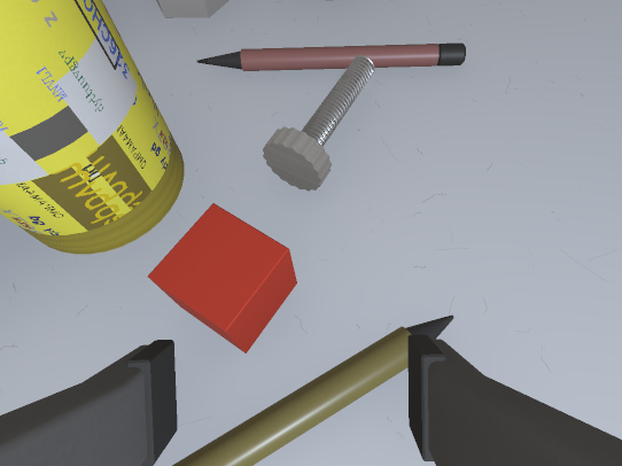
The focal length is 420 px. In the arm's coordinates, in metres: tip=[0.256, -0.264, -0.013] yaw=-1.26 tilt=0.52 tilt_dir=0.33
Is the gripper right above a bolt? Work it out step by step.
Bolt: pixel (303, 150)
Where the gripper would land: (294, 387)
Offset right in the picture ≈ 0.004 m
Offset up in the picture ≈ 0.070 m
Picture right, in the arm's axes = (cos(yaw), sin(yaw)) = (cos(-1.26), sin(-1.26)) = (0.306, -0.952)
Picture up, in the arm's axes = (-sin(yaw), cos(yaw)) = (0.952, 0.306)
Move = offset right × picture right + offset up × picture up = 0.004 × (0.306, -0.952) + 0.070 × (0.952, 0.306) = (0.068, 0.018) m
Target = tip + move = (0.256, -0.264) + (0.068, 0.018) = (0.324, -0.246) m
Length of the move = √(0.068² + 0.018²) = 0.070 m
Lined up (within 0.02 m)? 0.070 ≥ 0.02, so no
